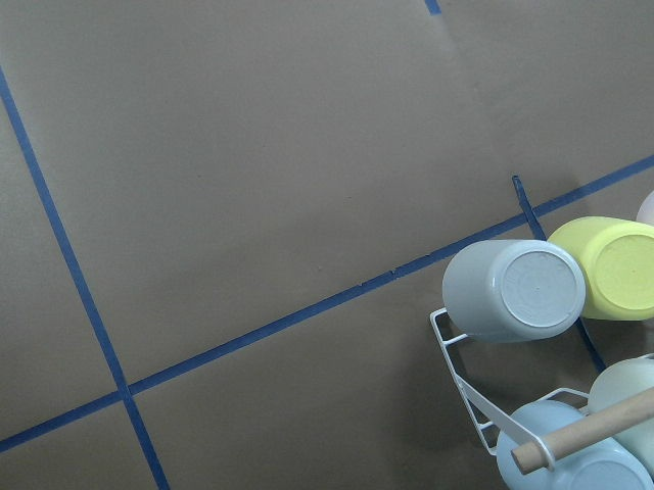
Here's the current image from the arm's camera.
### the depth at the surface at 535,475? Give it in centimeters.
28.3 cm

### please estimate depth for the surface at 339,121
Give it in centimeters.
44.0 cm

### Give me the range from the camera to the surface at 338,219. Give it in centimeters.
43.6 cm

### What depth does the camera see the surface at 623,252 at? Give it in centimeters.
27.5 cm

